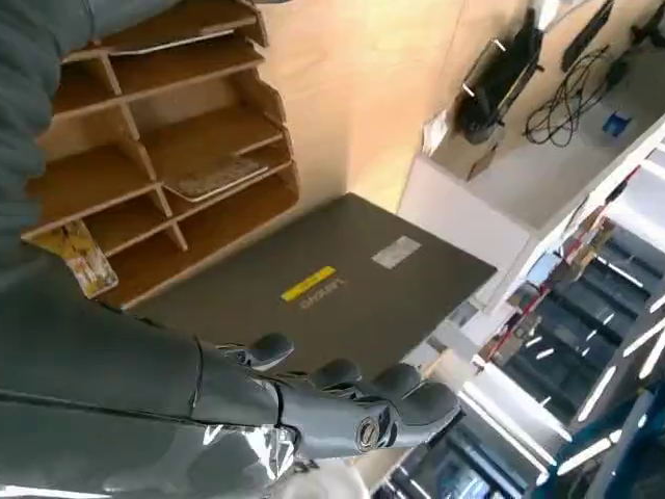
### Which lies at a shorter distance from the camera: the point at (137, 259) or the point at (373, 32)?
the point at (137, 259)

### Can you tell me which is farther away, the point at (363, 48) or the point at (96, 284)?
the point at (363, 48)

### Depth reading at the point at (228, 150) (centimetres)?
30.9 centimetres

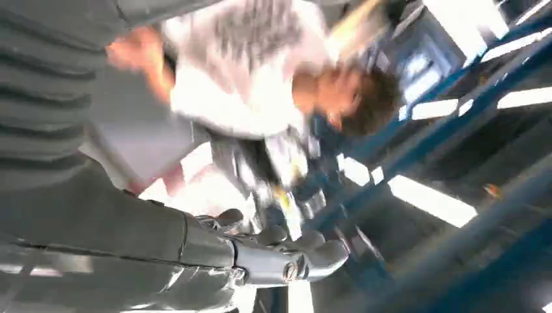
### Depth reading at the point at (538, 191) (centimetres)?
200.2 centimetres

